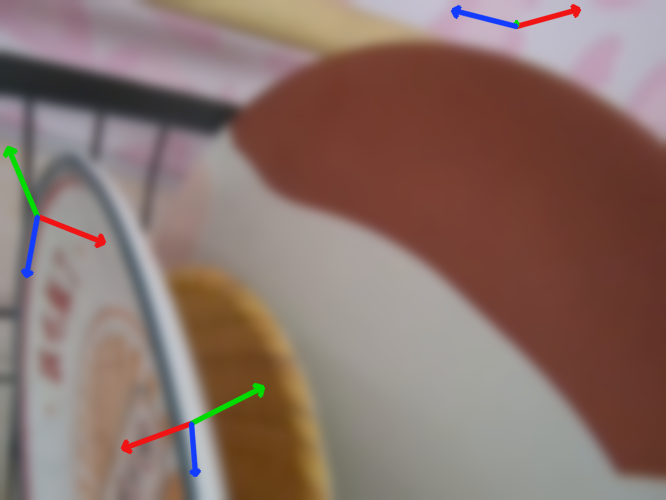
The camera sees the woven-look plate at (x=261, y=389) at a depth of 5.6 inches.
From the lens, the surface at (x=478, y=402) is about 4.8 inches away.
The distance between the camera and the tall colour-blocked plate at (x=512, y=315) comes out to 4.7 inches.
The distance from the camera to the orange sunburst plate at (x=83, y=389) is 6.3 inches.
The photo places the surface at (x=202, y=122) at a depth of 7.8 inches.
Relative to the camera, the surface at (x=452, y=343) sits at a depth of 5.0 inches.
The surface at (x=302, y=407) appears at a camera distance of 5.1 inches.
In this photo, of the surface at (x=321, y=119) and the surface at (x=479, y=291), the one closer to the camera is the surface at (x=479, y=291).
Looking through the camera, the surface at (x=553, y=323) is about 4.5 inches away.
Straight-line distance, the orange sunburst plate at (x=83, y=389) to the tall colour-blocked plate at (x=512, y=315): 5.6 inches.
